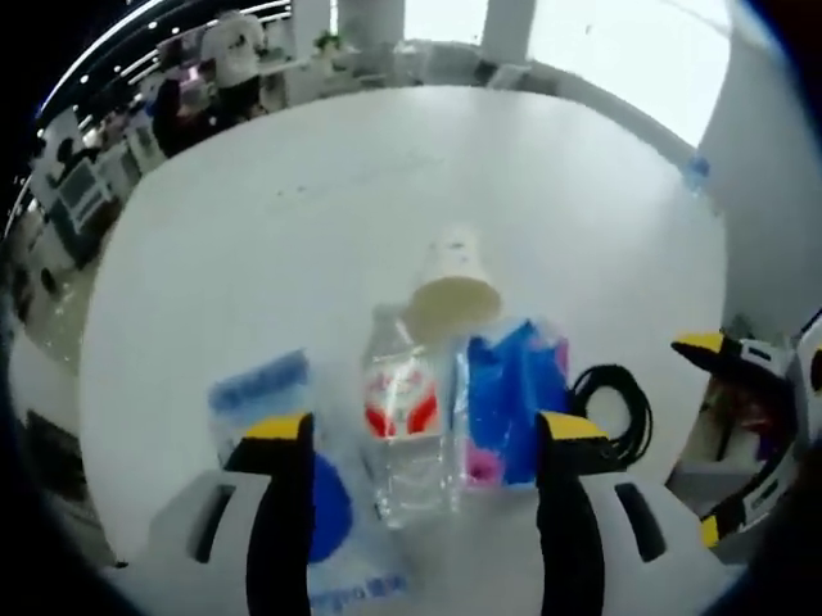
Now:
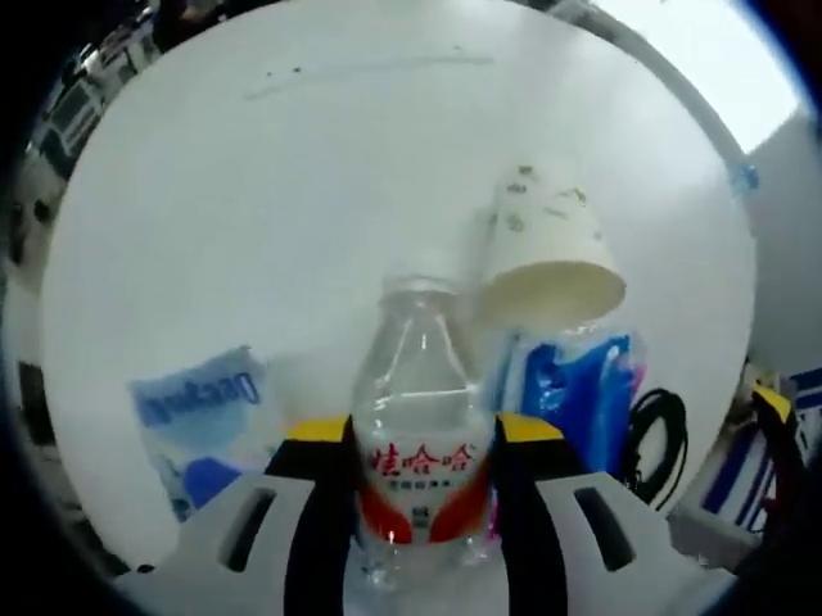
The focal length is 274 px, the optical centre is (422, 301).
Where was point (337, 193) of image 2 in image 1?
[344, 274]
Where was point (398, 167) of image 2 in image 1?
[378, 255]
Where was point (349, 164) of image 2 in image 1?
[349, 257]
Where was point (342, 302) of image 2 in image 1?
[353, 333]
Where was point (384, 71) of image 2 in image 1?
[362, 187]
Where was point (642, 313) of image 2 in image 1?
[569, 315]
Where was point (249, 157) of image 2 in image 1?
[284, 254]
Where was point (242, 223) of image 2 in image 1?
[286, 295]
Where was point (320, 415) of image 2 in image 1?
[343, 397]
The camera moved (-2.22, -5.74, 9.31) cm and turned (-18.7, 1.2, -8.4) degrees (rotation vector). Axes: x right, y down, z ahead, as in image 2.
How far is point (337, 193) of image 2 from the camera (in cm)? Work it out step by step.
Same point in image 1: (344, 274)
Lens distortion: too large to triangulate
Estimated depth ≈ 14.8 cm
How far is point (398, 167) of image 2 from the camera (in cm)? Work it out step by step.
Same point in image 1: (378, 255)
Lens distortion: too large to triangulate
Estimated depth ≈ 15.9 cm
